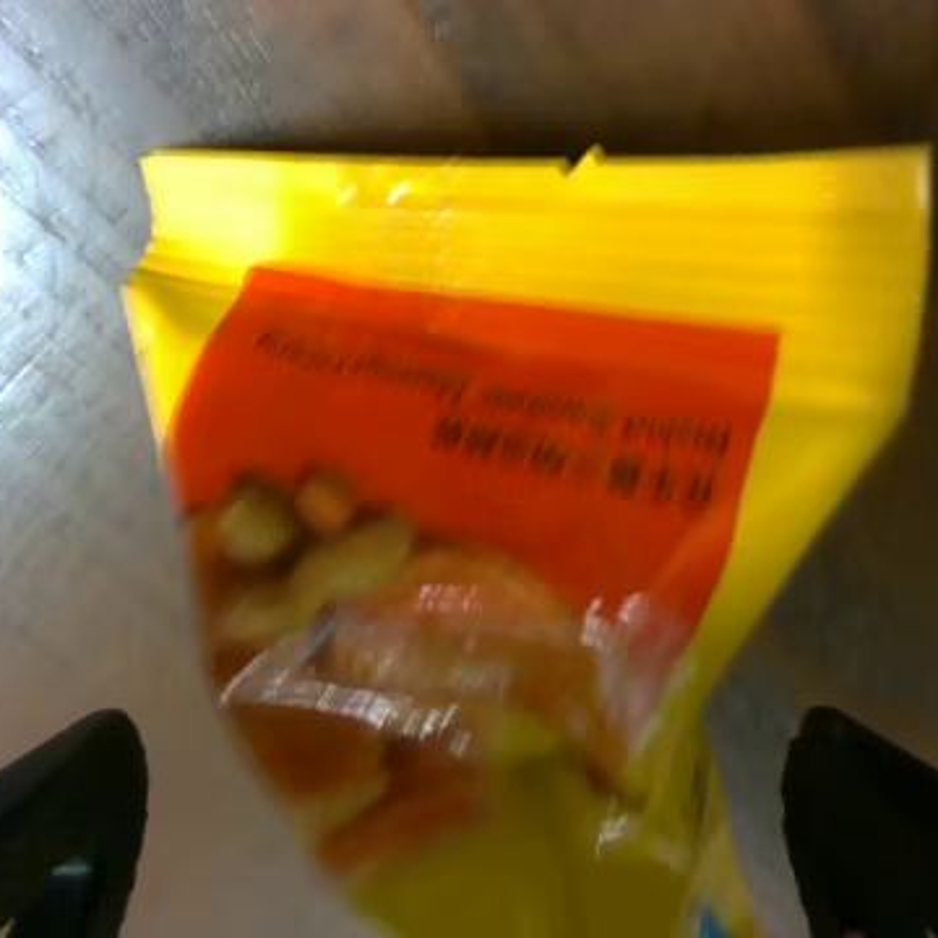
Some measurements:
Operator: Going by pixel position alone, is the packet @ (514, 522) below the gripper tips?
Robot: No.
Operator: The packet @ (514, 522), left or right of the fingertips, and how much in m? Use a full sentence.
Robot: Laterally, the packet @ (514, 522) lies away from the gripper tips by 0.004 m right.
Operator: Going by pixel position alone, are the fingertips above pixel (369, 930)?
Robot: Yes.
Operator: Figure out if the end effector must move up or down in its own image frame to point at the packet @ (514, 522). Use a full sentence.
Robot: As shown by the wrist cam, the gripper reaches the packet @ (514, 522) in aim by moving up.
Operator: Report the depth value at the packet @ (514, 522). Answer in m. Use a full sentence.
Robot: From the lens, the packet @ (514, 522) is about 0.056 m away.
